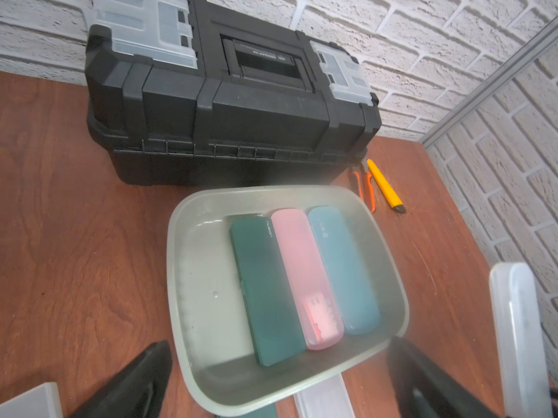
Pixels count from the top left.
What lateral offset do the fingertips have to make up to be aligned with the grey-green storage box @ 183,289 in cm?

left by 13.3 centimetres

How far does the hand need to go straight ahead to be even with the grey-green storage box @ 183,289 in cm?

~17.9 centimetres

